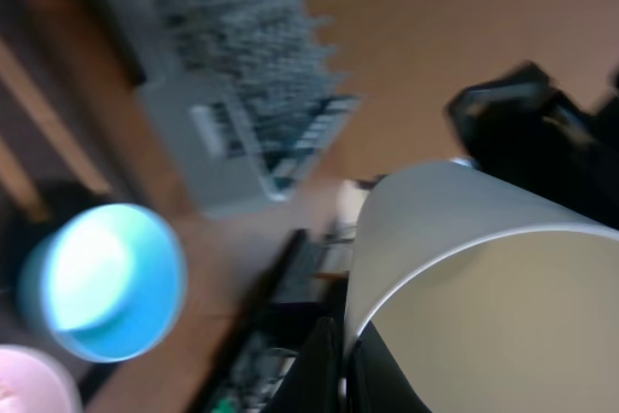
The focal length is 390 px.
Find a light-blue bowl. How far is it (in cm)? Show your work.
Pixel: (103, 274)
Edge pixels: (45, 239), (173, 322)
Span in pixels = √((173 − 45)² + (322 − 239)²) = 153 px
Real span ≈ 12.0 cm
Distance from the camera = focal length × real span / span in pixels = 390 × 12.0 / 153 = 30.6 cm
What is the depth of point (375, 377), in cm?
6.6
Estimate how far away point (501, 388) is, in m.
0.131
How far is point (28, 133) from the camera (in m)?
0.298
